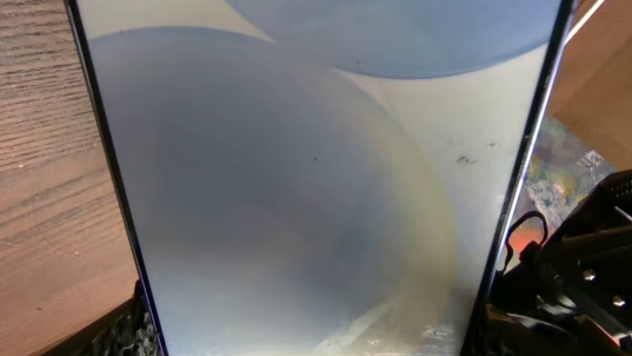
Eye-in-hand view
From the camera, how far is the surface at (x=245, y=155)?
0.067 meters, roughly.
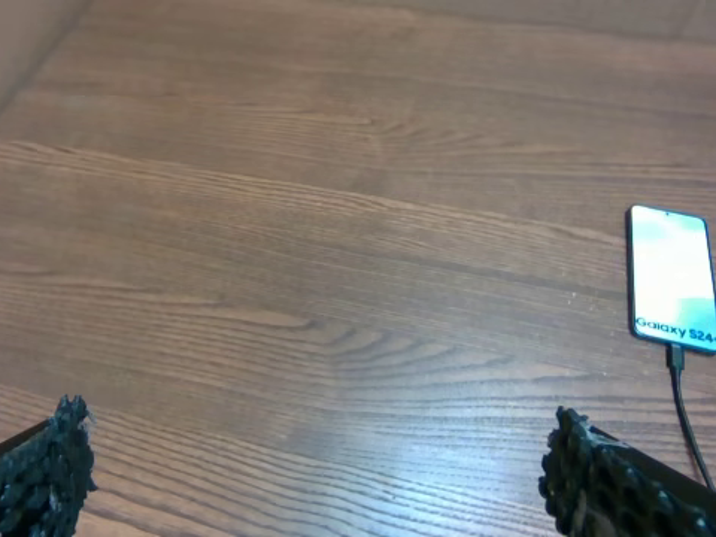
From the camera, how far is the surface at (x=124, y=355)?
0.427 meters, roughly.
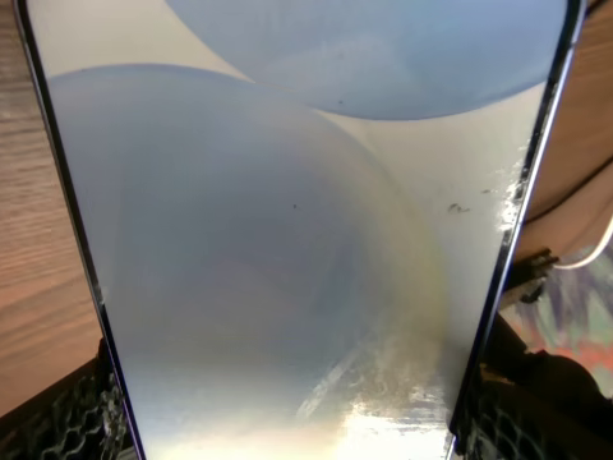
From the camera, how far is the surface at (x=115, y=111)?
0.060 meters, roughly.
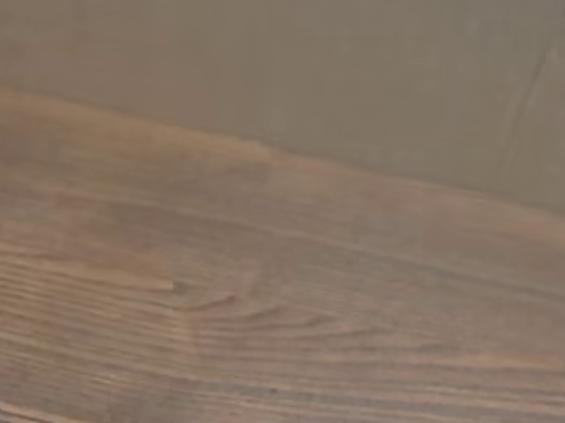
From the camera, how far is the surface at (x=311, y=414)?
0.326 meters, roughly.
